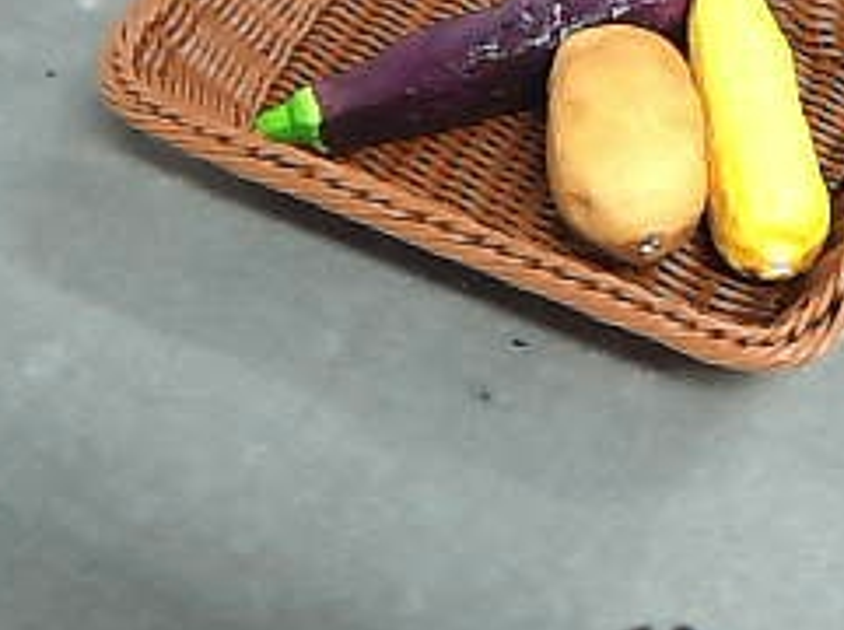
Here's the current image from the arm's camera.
Would pushing the eggplant toward the tan potato send it rightward in this image?
(A) no (B) yes

(B)

If the eggplant were packed so it is in the same image column as the tan potato, would that mean pushing it right?
(A) no (B) yes

(B)

